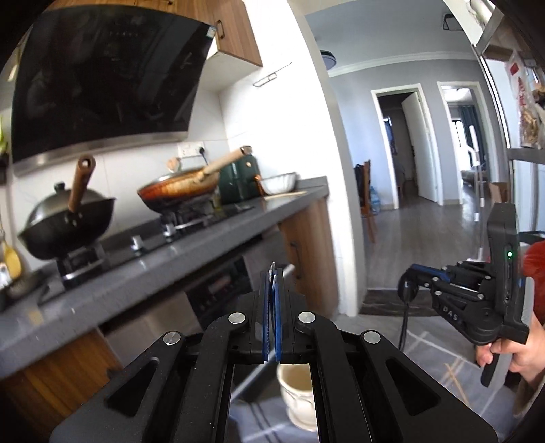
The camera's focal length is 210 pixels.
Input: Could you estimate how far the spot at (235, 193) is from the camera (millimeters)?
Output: It's roughly 1090 mm from the lens.
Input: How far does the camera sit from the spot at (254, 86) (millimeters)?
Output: Maybe 1027 mm.
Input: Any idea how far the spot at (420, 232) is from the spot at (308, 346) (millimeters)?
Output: Straight line: 2538 mm.
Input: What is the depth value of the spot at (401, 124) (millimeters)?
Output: Around 3504 mm.
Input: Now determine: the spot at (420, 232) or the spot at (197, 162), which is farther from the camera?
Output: the spot at (420, 232)
